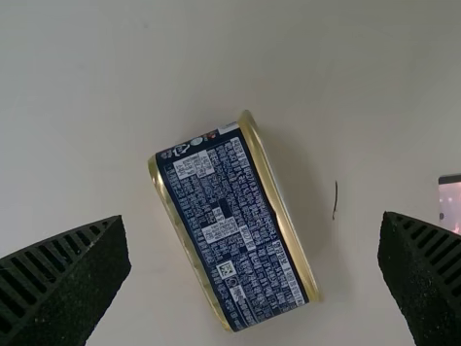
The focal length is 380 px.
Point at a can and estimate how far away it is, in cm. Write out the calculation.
Position in the image: (231, 231)
Edges: (198, 136), (267, 317)
Span in the image = sqrt((267 - 198)^2 + (317 - 136)^2) = 194 px
True span ≈ 8.9 cm
Distance = focal length * true span / span in the image = 380 * 8.9 / 194 = 17.4 cm
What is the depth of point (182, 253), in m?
0.221
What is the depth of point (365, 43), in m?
0.222
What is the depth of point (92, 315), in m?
0.105
